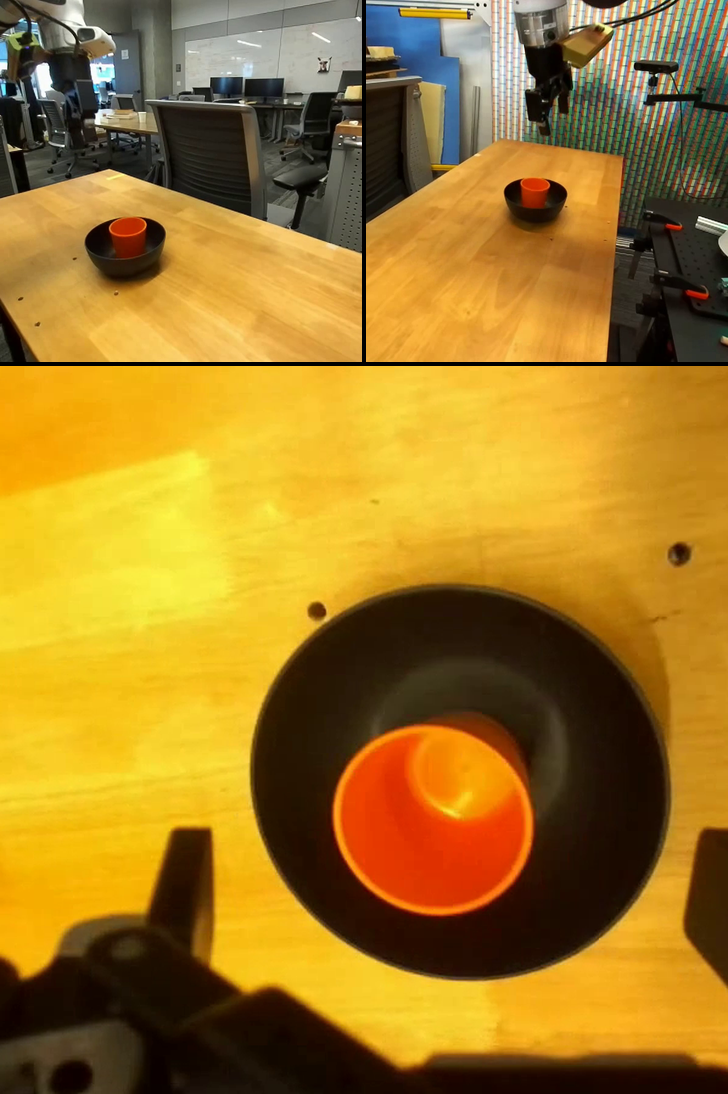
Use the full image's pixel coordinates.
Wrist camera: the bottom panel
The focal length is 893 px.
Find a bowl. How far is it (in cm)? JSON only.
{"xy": [598, 848], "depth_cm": 39.4}
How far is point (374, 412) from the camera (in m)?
0.398
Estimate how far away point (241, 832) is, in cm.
49.2
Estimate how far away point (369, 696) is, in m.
0.428
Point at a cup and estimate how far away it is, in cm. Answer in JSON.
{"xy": [427, 836], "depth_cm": 39.5}
